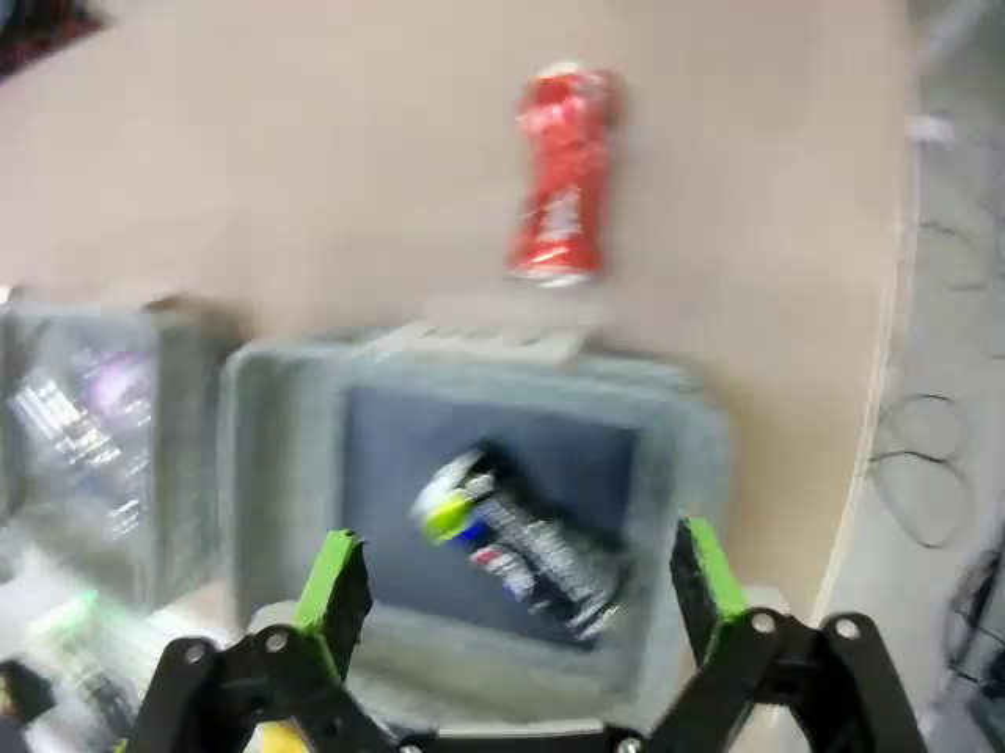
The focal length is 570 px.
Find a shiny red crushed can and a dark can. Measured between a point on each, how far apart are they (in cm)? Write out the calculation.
Shiny red crushed can: pixel (570, 102), depth ≈ 28.8 cm
Dark can: pixel (476, 505), depth ≈ 31.5 cm
Gap across the image ≈ 23.1 cm
Depth gap = 31.5 - 28.8 = 2.7 cm
Total distance = √(gap across the image² + depth gap²) = √(23.1² + 2.7²) = 23.3 cm
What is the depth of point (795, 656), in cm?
8.8
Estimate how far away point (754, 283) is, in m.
0.317
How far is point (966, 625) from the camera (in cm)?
101.7
